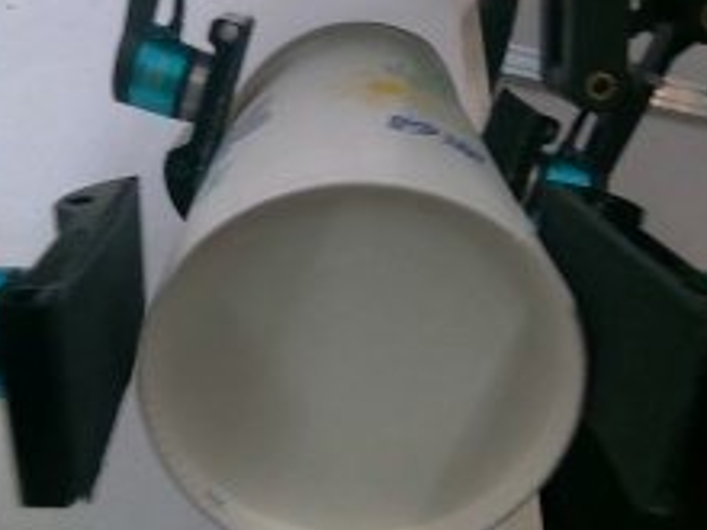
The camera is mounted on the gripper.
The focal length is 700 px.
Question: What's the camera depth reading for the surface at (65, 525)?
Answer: roughly 18.0 centimeters

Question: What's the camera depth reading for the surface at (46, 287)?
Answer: roughly 7.1 centimeters

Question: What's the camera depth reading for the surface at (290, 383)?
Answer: roughly 8.2 centimeters

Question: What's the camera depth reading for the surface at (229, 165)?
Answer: roughly 8.8 centimeters

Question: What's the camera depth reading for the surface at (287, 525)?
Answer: roughly 8.7 centimeters

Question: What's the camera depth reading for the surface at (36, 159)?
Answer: roughly 23.7 centimeters

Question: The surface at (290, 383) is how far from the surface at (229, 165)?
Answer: roughly 2.9 centimeters

